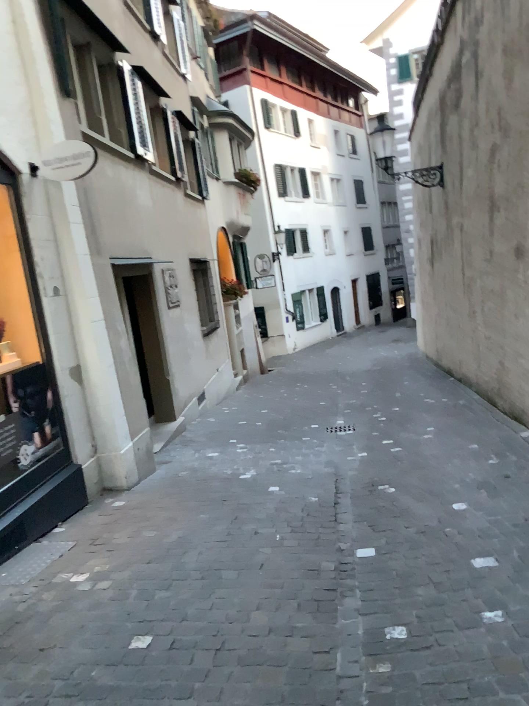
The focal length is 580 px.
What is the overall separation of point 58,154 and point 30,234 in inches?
25.3

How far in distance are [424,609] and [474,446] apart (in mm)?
2655

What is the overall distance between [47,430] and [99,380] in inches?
29.1

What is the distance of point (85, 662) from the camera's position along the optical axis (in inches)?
94.3

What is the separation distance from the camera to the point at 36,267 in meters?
4.50

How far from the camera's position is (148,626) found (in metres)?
2.65

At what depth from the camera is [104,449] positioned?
499 centimetres

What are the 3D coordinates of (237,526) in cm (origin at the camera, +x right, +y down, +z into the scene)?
(-17, 118, 381)

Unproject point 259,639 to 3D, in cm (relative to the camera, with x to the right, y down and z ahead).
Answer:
(-2, 124, 246)

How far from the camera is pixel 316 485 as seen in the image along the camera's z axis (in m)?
4.56

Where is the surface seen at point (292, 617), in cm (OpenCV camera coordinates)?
(13, 122, 262)

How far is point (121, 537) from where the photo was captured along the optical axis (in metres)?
3.77

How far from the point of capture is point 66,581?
3.18 meters

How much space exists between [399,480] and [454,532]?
1.12 m

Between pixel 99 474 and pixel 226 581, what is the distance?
231 centimetres

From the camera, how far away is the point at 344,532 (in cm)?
354

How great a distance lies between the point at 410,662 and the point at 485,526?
1.30 metres

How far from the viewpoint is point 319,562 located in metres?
3.16
